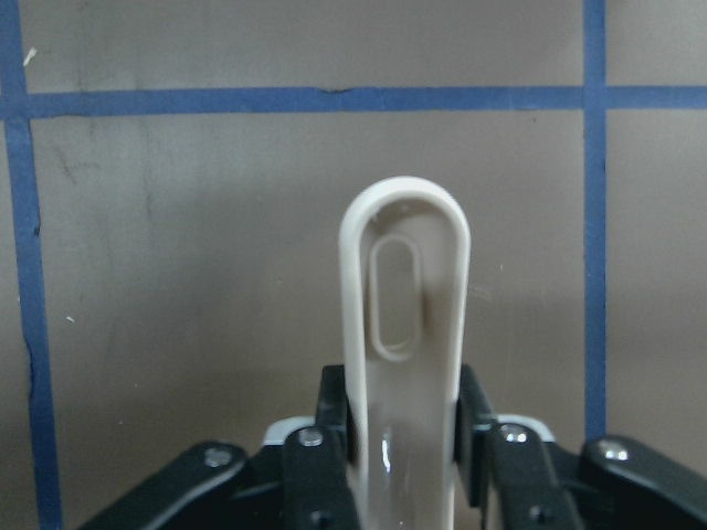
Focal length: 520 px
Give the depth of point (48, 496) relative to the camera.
It's about 8.5in away.
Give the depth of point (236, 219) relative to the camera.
It's about 8.4in away.
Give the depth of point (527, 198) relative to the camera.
It's about 8.7in away.
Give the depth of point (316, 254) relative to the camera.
It's about 8.5in away.
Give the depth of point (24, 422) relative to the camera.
It's about 8.4in away.
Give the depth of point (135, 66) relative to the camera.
It's about 8.2in away.
